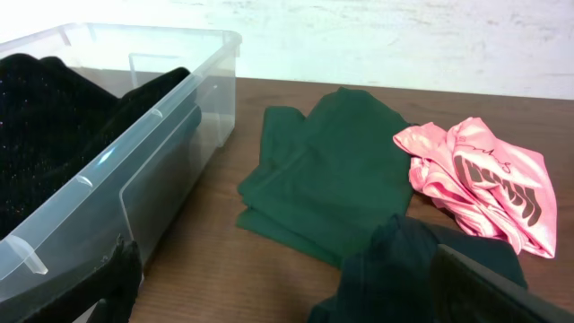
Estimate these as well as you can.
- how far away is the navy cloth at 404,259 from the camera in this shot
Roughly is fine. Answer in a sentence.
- I'd estimate 22 cm.
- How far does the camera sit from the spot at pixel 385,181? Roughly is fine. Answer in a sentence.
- The depth is 33 cm.
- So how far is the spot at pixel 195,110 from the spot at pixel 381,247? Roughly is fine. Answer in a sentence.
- It's about 23 cm.
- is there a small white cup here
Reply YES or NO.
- NO.
